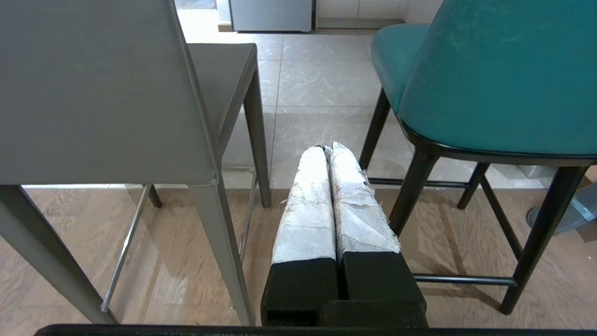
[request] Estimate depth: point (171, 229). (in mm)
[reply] Roughly 1003mm from the viewpoint.
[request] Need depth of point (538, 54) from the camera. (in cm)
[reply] 32.2cm, roughly.
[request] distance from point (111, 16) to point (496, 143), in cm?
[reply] approx 48.0cm
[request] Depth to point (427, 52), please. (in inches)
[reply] I'd estimate 15.5in.
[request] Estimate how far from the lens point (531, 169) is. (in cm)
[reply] I'd estimate 119.5cm.
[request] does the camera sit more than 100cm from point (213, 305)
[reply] no
